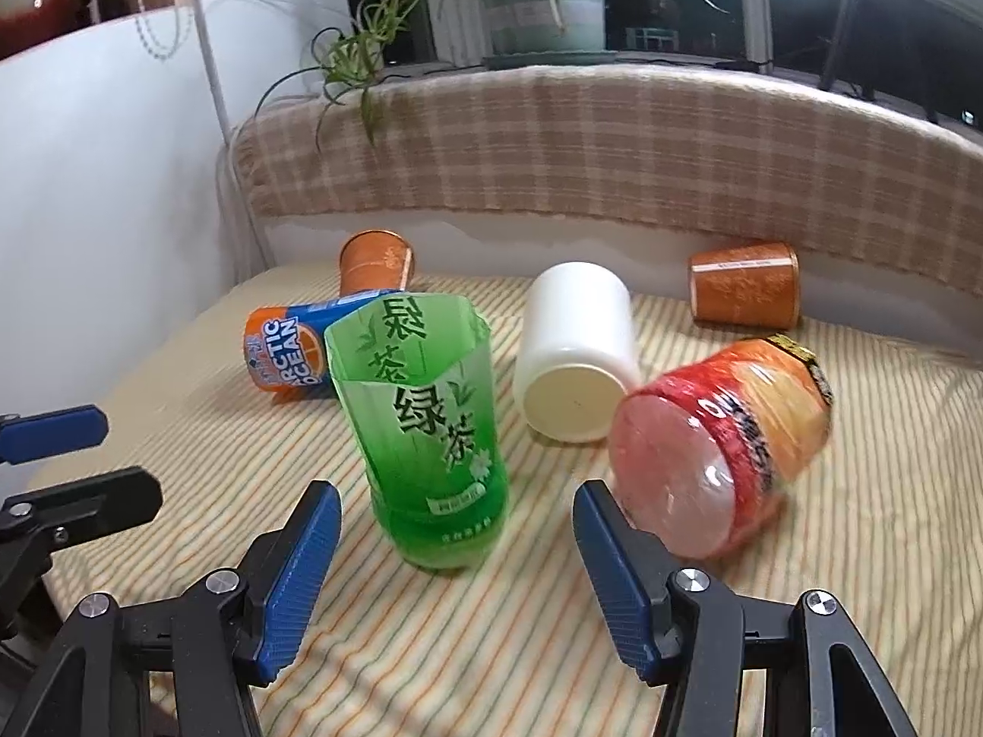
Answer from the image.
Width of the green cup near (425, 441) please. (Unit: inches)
2.0
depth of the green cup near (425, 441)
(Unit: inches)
6.1
